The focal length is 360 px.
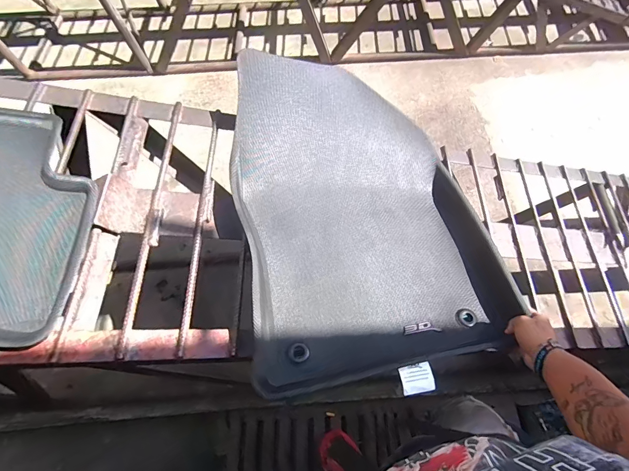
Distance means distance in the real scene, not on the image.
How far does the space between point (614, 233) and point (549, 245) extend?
0.27 meters

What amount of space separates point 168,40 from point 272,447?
2173 millimetres

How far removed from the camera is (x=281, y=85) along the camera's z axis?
0.83 meters

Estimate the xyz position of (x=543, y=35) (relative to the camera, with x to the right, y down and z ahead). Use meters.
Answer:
(1.357, -1.188, 1.987)

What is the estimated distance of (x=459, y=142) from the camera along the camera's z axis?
1.76 metres

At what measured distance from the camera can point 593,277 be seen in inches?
38.18

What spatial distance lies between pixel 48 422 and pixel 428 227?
1.51 meters

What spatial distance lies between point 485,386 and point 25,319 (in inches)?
52.53

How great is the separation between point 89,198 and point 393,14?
7.516ft

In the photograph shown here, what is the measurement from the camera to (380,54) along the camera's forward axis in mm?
2100

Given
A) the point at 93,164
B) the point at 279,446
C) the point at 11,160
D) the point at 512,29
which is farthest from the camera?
the point at 512,29

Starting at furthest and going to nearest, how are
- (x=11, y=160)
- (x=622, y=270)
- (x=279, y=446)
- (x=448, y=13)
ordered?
1. (x=448, y=13)
2. (x=279, y=446)
3. (x=622, y=270)
4. (x=11, y=160)

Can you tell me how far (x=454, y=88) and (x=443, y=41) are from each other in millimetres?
405

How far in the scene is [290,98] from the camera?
2.750 feet

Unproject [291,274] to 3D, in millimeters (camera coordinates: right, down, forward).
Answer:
(-42, 78, 732)

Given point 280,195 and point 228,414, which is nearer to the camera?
point 280,195

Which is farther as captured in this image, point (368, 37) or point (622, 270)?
point (368, 37)

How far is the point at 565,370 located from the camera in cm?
52.5

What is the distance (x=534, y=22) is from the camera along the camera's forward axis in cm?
199.6

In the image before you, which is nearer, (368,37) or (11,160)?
(11,160)

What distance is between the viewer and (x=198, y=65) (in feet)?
7.29

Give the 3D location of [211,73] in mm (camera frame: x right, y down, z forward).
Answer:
(-584, -945, 2172)

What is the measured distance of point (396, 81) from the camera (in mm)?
2033
